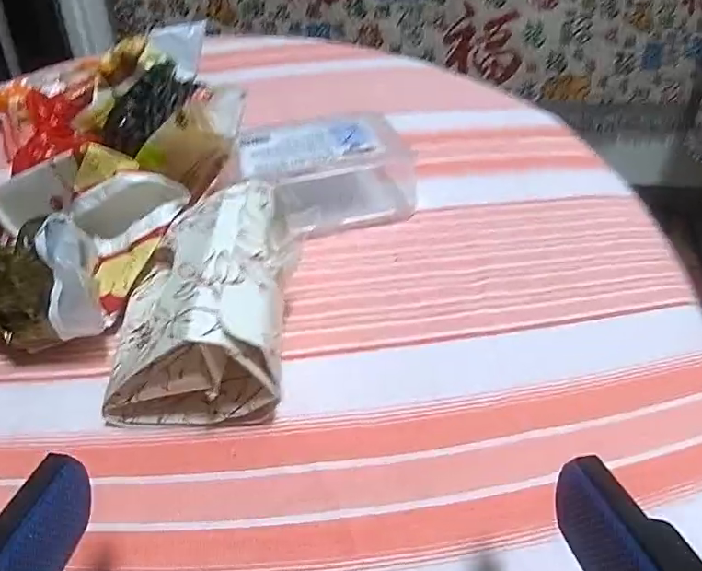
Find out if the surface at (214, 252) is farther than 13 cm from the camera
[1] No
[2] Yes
2
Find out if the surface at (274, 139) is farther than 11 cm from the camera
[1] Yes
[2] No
1
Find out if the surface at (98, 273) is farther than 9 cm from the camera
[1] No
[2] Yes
2
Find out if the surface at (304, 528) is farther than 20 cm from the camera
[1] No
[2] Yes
1
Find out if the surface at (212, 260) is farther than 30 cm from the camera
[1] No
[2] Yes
1
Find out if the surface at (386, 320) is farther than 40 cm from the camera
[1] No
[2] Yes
1
